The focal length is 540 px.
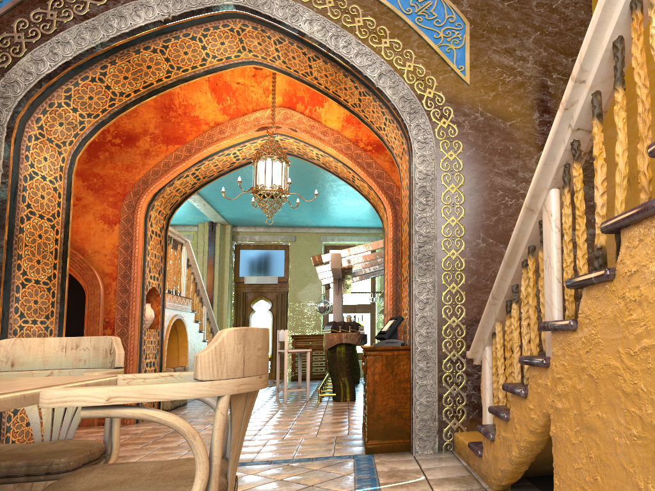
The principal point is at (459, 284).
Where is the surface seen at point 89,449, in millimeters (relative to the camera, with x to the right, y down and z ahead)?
(-1652, 743, 2458)

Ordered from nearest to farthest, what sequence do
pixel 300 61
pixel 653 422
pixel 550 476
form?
1. pixel 653 422
2. pixel 550 476
3. pixel 300 61

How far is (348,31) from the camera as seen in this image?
5.57 metres

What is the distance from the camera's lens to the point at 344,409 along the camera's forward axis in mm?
8727

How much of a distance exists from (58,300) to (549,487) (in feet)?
17.4

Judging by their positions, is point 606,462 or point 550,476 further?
point 550,476

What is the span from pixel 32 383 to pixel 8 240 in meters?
4.05

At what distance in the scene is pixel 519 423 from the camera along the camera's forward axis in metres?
3.35

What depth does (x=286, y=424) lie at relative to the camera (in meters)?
7.35

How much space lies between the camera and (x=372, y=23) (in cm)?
563

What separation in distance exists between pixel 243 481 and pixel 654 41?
4199 mm

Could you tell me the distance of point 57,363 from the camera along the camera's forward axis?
279cm

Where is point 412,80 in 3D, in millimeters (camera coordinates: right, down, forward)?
(-514, -2123, 5659)

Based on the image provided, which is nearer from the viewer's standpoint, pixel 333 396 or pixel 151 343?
pixel 151 343

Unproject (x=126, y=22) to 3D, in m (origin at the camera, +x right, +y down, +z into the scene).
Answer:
(-3.14, -2.44, 5.07)

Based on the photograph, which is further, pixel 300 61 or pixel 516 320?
pixel 300 61

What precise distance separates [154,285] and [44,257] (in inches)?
124

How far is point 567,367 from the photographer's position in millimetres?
2617

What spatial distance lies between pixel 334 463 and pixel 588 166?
3.97 m

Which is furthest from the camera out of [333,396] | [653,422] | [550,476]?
[333,396]

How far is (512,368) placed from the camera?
3.68 meters

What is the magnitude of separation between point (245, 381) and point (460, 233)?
3.98m

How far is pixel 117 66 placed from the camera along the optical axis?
5.40 meters
